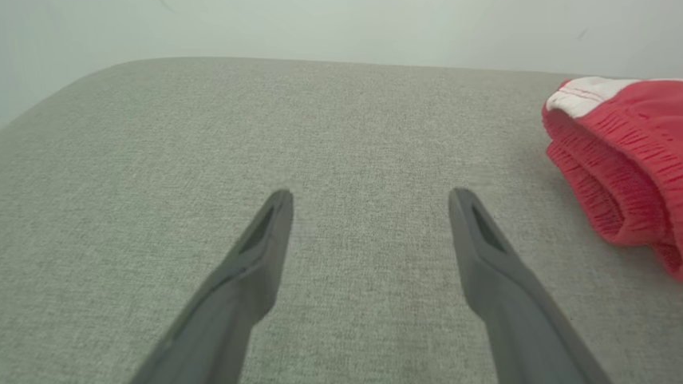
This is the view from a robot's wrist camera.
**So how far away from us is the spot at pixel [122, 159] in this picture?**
The spot at pixel [122, 159] appears at a camera distance of 27.3 cm.

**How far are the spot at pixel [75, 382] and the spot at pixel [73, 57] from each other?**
As the crow flies, the spot at pixel [75, 382] to the spot at pixel [73, 57] is 64.0 cm.

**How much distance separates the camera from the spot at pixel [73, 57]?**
The spot at pixel [73, 57] lies at roughly 63.2 cm from the camera.

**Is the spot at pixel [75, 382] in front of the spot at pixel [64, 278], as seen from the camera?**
Yes.

